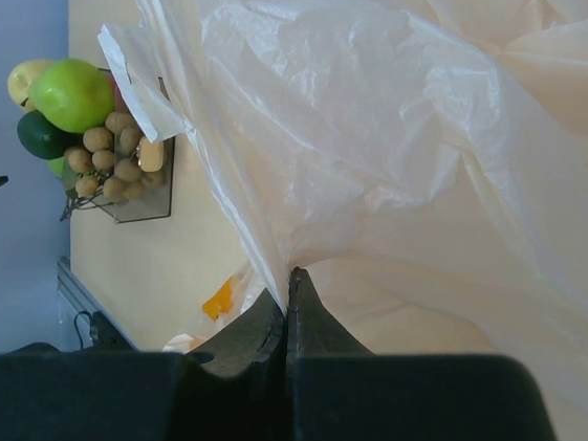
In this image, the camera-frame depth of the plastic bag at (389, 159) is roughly 8.6 in.
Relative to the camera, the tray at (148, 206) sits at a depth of 20.2 in.
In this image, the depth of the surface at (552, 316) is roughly 8.6 in.
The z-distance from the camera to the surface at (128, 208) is 19.2 in.
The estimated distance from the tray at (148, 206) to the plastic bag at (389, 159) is 14.7 in.
